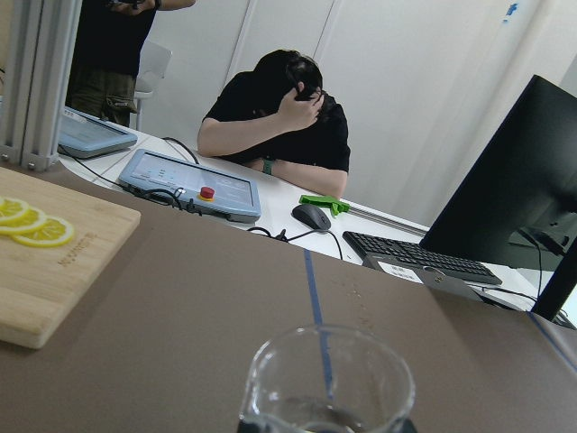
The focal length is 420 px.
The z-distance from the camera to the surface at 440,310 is 60.7 cm.
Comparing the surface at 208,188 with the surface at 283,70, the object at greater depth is the surface at 283,70.
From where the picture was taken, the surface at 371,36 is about 229.5 cm away.
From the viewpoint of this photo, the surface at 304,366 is 26.4 cm away.
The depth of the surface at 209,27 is 221.8 cm.
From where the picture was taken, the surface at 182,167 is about 99.2 cm away.
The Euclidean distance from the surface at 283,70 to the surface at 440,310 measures 83.6 cm.
